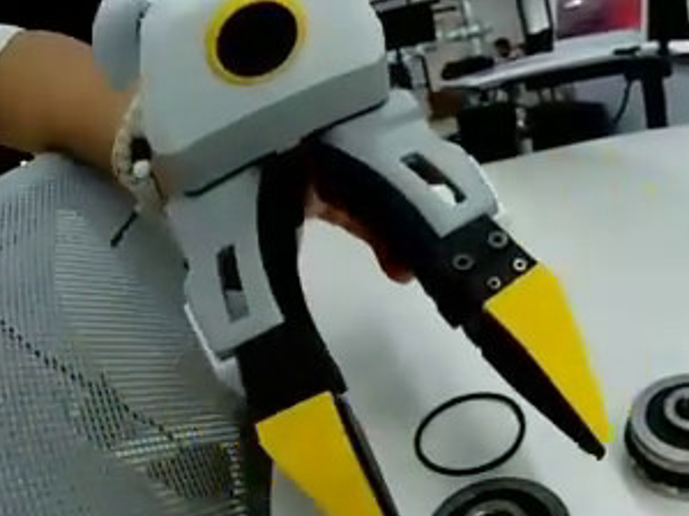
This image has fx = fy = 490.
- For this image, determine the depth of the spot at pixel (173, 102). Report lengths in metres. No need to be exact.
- 0.13 metres
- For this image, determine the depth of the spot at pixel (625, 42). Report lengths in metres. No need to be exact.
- 0.52 metres
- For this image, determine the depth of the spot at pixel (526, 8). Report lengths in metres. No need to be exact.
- 3.88 metres
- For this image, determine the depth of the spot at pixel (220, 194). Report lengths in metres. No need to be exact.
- 0.15 metres
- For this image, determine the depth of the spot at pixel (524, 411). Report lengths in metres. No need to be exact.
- 0.17 metres
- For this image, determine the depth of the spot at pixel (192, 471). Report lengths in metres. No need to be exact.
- 0.20 metres
